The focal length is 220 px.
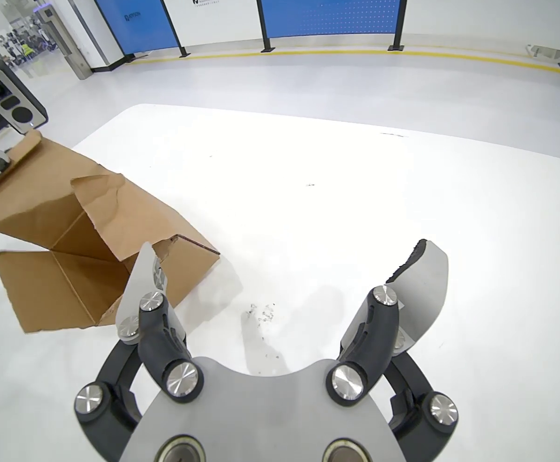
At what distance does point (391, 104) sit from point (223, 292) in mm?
1765

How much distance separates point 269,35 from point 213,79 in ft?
2.660

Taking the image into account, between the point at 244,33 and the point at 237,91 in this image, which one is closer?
the point at 237,91

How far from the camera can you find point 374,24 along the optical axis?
6.238ft

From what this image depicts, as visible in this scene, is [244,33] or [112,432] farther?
[244,33]

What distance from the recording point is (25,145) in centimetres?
15.0

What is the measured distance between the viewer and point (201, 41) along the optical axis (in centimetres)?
281.4

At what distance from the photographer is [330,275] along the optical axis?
21.4 centimetres

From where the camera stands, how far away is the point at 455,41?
1726 millimetres

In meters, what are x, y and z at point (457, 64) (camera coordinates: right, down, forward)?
(1.411, -1.325, 1.687)

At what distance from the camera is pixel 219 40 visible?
2709 millimetres

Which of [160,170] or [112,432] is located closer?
[112,432]

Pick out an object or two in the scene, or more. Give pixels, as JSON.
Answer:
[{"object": "carton", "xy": [83, 231]}]

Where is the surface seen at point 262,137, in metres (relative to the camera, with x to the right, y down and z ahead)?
(-0.034, -0.150, 0.367)

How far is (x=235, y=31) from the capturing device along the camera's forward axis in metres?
2.541

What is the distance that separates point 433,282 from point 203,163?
1.150 feet

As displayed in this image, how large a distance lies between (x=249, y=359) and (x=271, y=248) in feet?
0.342

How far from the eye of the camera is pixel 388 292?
0.076m
